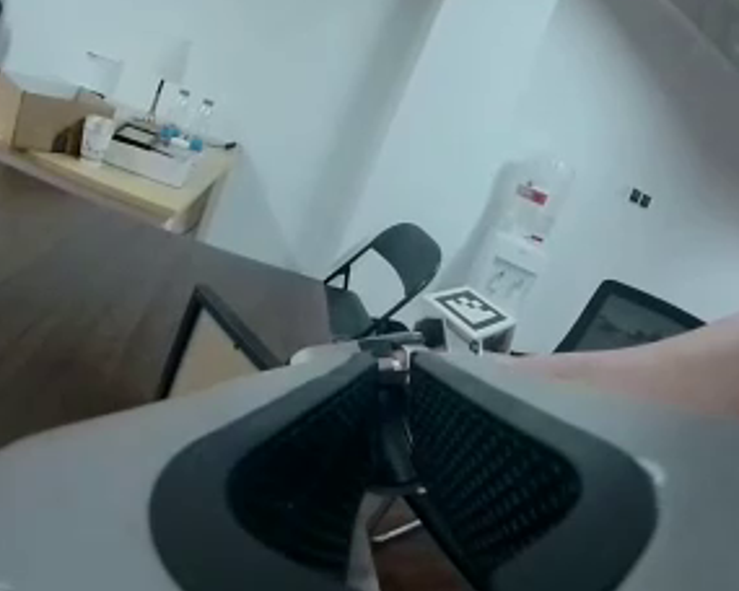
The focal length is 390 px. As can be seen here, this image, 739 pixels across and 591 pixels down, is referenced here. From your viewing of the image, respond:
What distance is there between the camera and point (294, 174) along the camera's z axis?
1.564m

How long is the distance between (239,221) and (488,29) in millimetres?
1302

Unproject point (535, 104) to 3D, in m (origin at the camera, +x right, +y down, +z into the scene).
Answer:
(0.788, -0.865, 1.578)

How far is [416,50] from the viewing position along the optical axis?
1318mm

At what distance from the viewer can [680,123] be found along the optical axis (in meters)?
1.746

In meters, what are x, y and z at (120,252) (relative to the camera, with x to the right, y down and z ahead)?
(-0.391, -0.047, 0.573)

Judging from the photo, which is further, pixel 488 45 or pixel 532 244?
pixel 532 244

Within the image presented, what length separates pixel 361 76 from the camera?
1.395 metres

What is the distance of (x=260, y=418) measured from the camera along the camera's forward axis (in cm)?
8.6

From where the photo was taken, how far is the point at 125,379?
1.285 feet

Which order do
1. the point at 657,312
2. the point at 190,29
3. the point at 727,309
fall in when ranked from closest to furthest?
1. the point at 657,312
2. the point at 190,29
3. the point at 727,309

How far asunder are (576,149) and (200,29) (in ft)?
6.042

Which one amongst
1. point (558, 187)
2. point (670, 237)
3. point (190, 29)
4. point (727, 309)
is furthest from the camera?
point (727, 309)

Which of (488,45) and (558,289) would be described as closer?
(488,45)

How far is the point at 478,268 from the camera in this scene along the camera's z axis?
1.717m

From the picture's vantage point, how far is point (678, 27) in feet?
4.750

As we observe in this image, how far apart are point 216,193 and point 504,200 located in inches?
48.79

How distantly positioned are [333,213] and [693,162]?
7.356ft

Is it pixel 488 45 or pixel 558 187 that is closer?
pixel 488 45

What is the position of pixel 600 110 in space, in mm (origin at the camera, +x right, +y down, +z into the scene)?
(1194, -891, 1637)

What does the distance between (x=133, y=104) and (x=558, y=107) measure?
1918 mm

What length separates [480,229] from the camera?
172.4cm

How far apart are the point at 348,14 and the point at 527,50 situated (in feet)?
2.461
